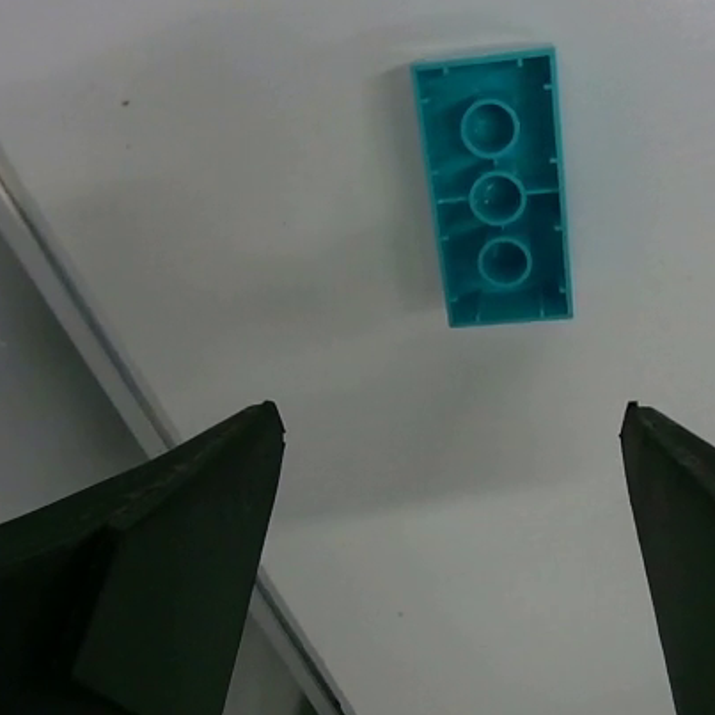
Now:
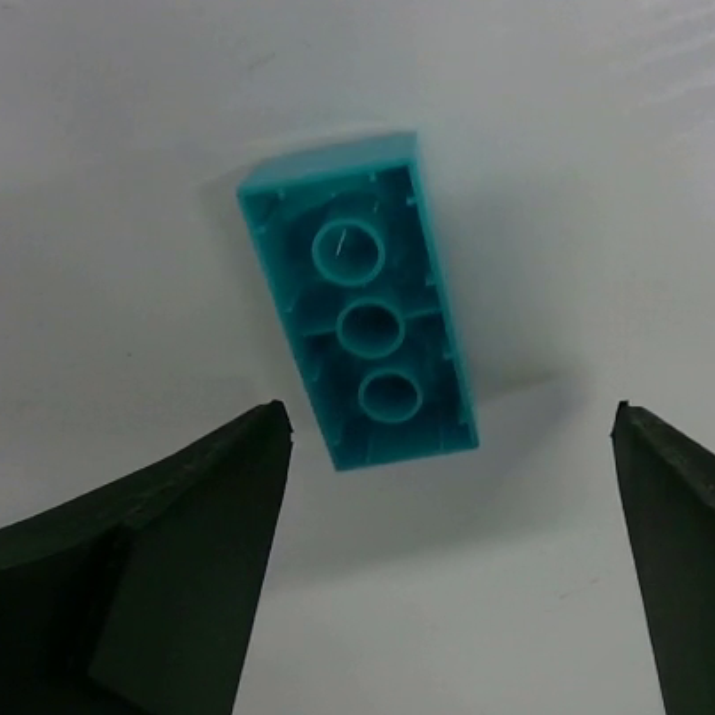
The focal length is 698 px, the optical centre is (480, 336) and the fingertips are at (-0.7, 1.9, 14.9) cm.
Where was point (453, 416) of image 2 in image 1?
[554, 286]
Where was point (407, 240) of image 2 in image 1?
[539, 122]
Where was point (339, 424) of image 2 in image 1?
[459, 283]
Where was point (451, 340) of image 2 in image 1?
[563, 216]
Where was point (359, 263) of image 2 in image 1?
[497, 138]
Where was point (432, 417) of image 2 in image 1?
[534, 287]
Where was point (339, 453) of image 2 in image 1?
[455, 310]
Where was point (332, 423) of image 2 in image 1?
[454, 281]
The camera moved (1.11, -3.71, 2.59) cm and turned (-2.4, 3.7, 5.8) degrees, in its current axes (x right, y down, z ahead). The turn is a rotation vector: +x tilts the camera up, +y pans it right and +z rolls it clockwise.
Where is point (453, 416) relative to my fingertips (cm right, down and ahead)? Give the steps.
Match in image 1: (554, 286)
Lens distortion: small
With the camera's turn undone = (554, 286) rotated by (2.4, -3.7, -5.8) degrees = (502, 252)
Shift in y = 252 - 416 = -164 px
Pixels from centre = 252 - 336 = -84 px
Depth = (focal length × move down - pixels from centre × move ahead) / shift = (698 × (-3.71) - (-84) × 2.59) / (-164) = (-2589.58 - (-217.56)) / (-164) = -2372.02 / (-164) = 14.5 cm
Right of the camera = (x - centre x) × depth / focal length = (453 - 480) × 14.5 / 698 = -0.6 cm
Down from the camera = (y - centre y) × depth / focal length = (416 - 336) × 14.5 / 698 = 1.7 cm
From the fingertips = (right, down, depth) - fingertips = (-0.6, 1.7, 14.5) - (-0.7, 1.9, 14.9) = (0.1, -0.2, -0.4) cm
If I closed now, would that point be between the fingertips? yes
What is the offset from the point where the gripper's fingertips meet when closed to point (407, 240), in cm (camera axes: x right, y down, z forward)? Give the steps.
Match in image 1: (539, 122)
Lens distortion: small
With the camera's turn undone = (539, 122) rotated by (2.4, -3.7, -5.8) degrees = (471, 88)
Shift in y = 88 - 240 = -152 px
Pixels from centre = 88 - 336 = -248 px
Depth = (focal length × move down - pixels from centre × move ahead) / shift = (698 × (-3.71) - (-248) × 2.59) / (-152) = (-2589.58 - (-642.32)) / (-152) = -1947.26 / (-152) = 12.8 cm
Right of the camera = (x - centre x) × depth / focal length = (407 - 480) × 12.8 / 698 = -1.3 cm
Down from the camera = (y - centre y) × depth / focal length = (240 - 336) × 12.8 / 698 = -1.8 cm
From the fingertips = (right, down, depth) - fingertips = (-1.3, -1.8, 12.8) - (-0.7, 1.9, 14.9) = (-0.6, -3.7, -2.1) cm
If I closed now, would that point be between the fingertips? no
